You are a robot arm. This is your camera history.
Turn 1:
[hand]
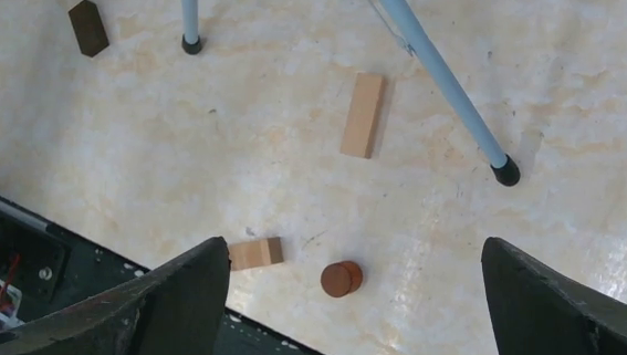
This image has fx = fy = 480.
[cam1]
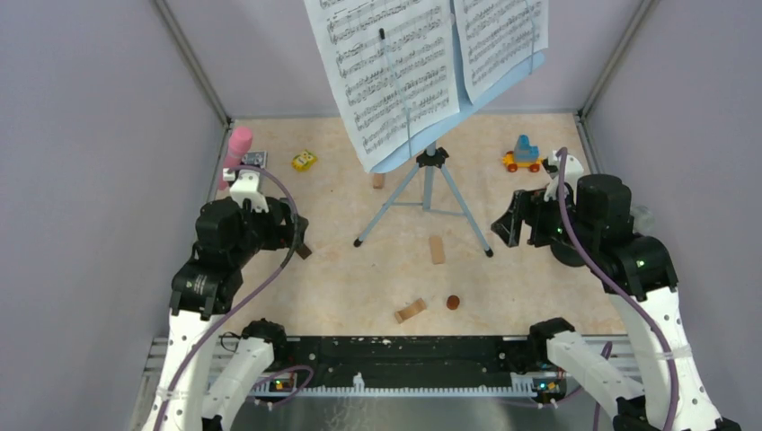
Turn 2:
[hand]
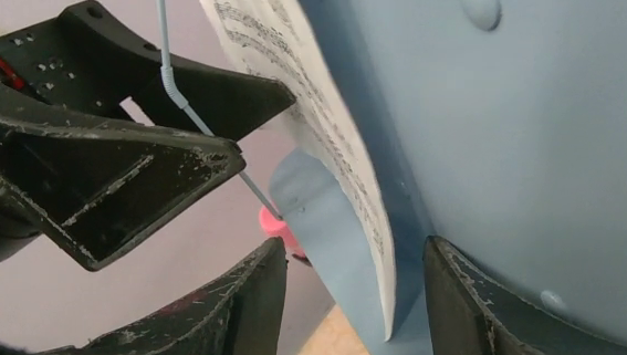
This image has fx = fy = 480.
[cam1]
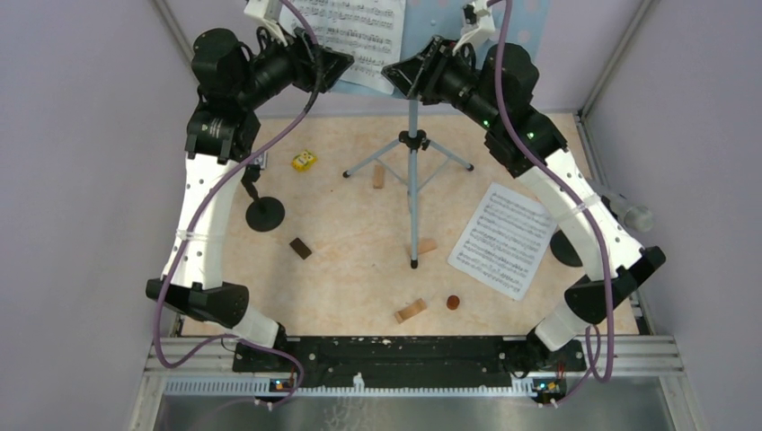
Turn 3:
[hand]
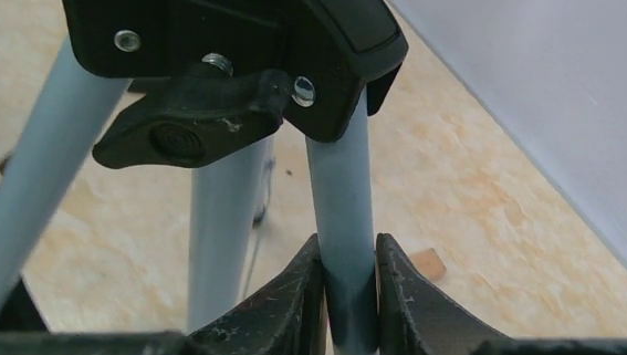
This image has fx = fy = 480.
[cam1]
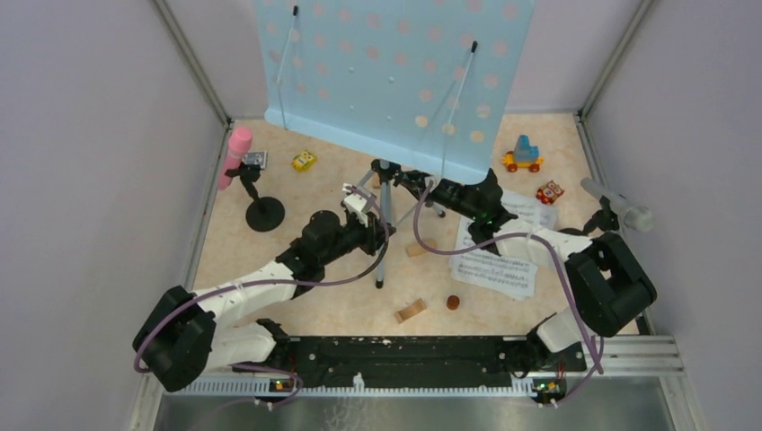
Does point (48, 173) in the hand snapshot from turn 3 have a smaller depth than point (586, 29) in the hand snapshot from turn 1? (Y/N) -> Y
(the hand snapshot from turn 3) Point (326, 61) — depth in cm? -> 10.6
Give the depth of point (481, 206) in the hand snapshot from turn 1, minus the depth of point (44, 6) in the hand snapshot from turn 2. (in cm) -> -19.8
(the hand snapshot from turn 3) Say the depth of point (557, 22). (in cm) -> 51.4
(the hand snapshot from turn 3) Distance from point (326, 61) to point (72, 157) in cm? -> 7.3
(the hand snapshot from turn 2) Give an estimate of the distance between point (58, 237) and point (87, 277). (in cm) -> 53.1
